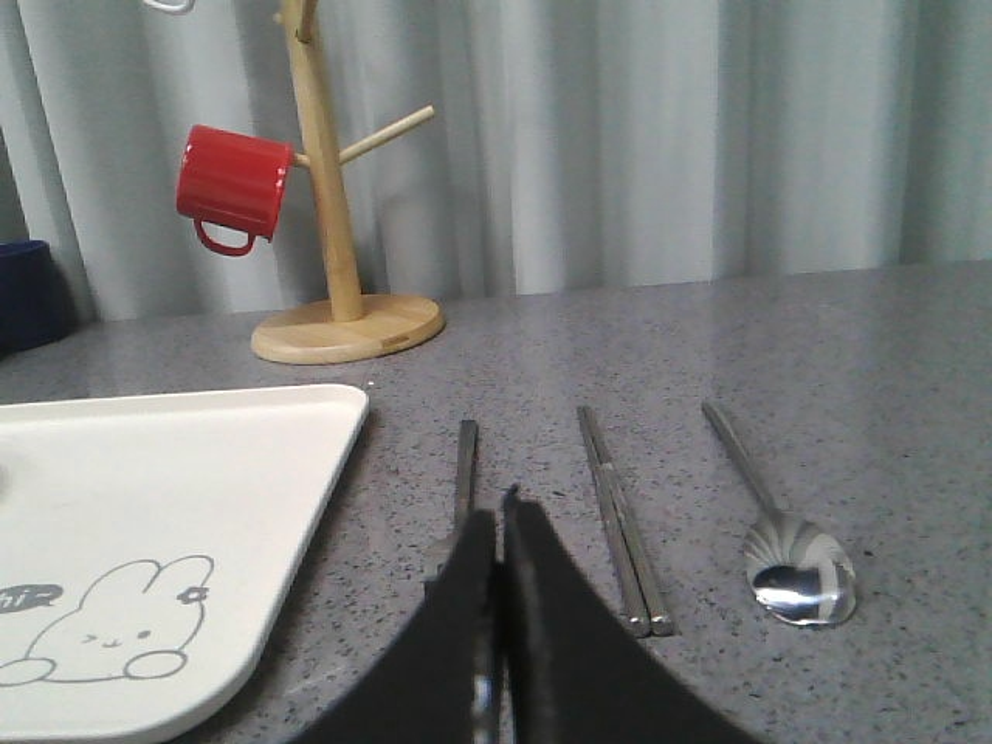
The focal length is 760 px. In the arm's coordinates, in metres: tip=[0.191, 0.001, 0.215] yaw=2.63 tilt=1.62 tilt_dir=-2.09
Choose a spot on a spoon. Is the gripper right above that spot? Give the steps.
Spoon: at (800, 572)
Spot straight below the gripper: below the picture
Gap right in the picture: about 0.094 m
Gap up in the picture: about 0.137 m
Picture right, in the arm's axes = (cos(yaw), sin(yaw)) = (cos(2.63), sin(2.63)) = (-0.872, 0.490)
Picture up, in the arm's axes = (-sin(yaw), cos(yaw)) = (-0.490, -0.872)
Move = gap right * picture right + gap up * picture up = 0.094 * (-0.872, 0.490) + 0.137 * (-0.490, -0.872) = (-0.149, -0.073) m
Target = tip + move = (0.191, 0.001) + (-0.149, -0.073) = (0.042, -0.072) m
Distance to move = sqrt((-0.149)^2 + (-0.073)^2) = 0.166 m
Lined up (within 0.02 m)? 0.166 >= 0.02, so no
